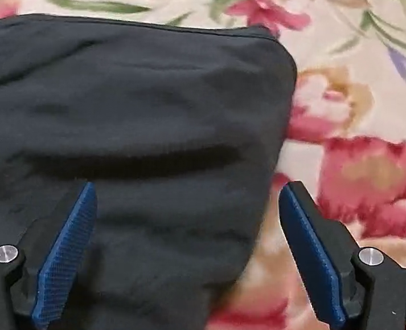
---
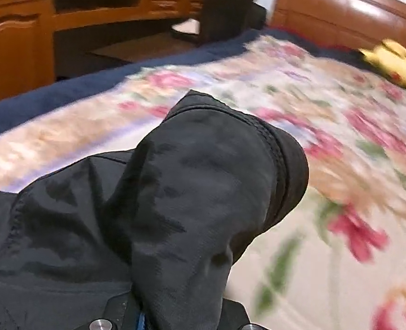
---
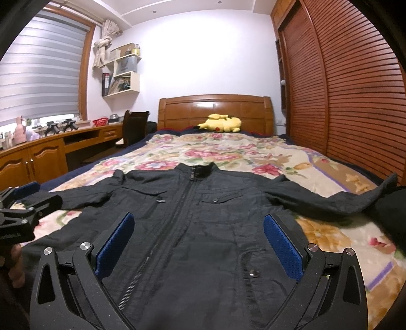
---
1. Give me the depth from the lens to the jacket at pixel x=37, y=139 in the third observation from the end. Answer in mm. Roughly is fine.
148 millimeters
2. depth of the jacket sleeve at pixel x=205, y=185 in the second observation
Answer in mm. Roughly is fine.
102 millimeters
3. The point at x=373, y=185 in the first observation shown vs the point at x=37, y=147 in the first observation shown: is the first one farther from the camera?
yes
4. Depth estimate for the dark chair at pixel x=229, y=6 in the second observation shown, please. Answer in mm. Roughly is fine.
1159 millimeters
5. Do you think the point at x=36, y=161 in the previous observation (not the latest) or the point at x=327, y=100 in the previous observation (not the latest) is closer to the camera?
the point at x=36, y=161 in the previous observation (not the latest)
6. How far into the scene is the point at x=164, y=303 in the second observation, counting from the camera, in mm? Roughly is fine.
81 millimeters
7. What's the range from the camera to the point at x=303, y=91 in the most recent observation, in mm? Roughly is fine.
1038 millimeters
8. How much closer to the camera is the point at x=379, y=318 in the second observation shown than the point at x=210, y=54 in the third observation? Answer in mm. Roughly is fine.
1471 millimeters
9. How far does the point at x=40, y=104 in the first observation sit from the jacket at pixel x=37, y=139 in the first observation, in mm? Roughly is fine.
20 millimeters
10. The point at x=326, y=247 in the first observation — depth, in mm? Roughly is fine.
86 millimeters
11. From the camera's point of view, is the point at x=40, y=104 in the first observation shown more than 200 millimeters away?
no
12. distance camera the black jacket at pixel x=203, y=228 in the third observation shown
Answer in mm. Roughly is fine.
300 millimeters
